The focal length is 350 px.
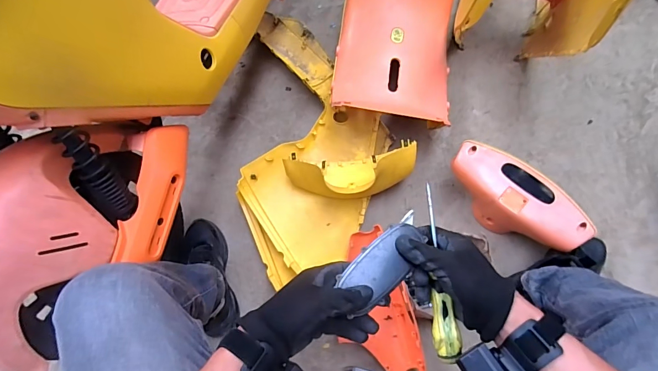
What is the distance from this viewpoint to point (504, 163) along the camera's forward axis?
2.496 feet

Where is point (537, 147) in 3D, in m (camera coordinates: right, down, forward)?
(0.565, -0.103, 0.949)

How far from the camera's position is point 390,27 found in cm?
93.3

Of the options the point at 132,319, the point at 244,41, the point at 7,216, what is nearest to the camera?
the point at 132,319

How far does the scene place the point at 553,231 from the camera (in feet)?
2.336

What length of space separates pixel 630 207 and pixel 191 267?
1044 millimetres

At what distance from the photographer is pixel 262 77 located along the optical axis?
3.502 ft

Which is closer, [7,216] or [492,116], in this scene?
[7,216]

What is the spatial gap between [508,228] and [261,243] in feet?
1.868

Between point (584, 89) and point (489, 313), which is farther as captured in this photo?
point (584, 89)

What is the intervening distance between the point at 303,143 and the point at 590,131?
797 mm

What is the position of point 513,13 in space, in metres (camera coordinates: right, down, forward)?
(0.611, -0.569, 1.158)

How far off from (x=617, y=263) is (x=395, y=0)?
0.875 m

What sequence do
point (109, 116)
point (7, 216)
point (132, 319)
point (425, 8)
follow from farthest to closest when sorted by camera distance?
point (425, 8) > point (109, 116) > point (7, 216) > point (132, 319)

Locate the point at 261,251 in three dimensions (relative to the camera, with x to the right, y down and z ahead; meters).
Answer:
(-0.160, 0.155, 0.826)

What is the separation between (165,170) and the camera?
642 millimetres

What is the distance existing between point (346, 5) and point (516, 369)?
0.954m

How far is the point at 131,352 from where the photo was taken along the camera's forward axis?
32.1 centimetres

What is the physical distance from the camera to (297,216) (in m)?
0.852

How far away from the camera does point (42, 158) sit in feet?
1.688

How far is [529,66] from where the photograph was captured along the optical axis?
41.90 inches

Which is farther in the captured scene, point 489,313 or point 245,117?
point 245,117

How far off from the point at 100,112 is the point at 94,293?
31.5 cm
